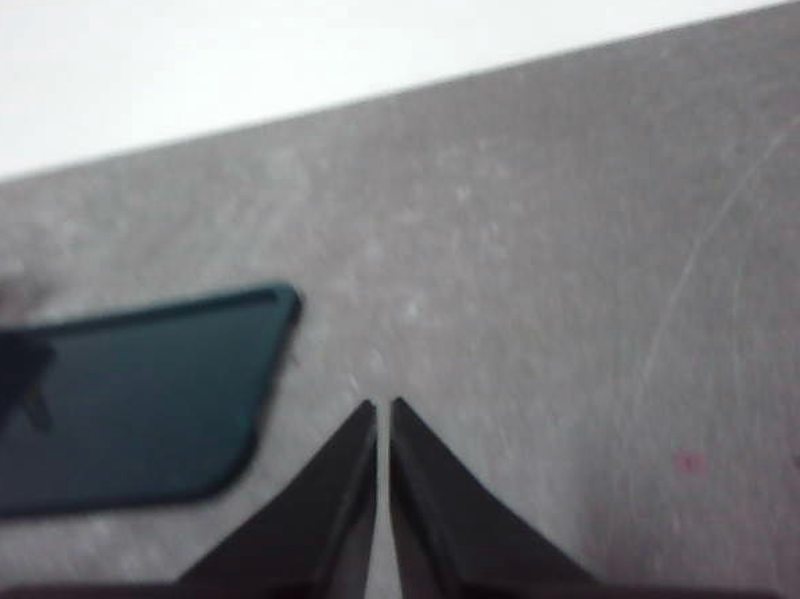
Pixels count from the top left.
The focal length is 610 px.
Euclidean distance, fingertips → the tray at [115, 404], in centimeters? Use a full sentence.

The gap between the jaw tips and the tray at [115, 404] is about 28.3 cm.

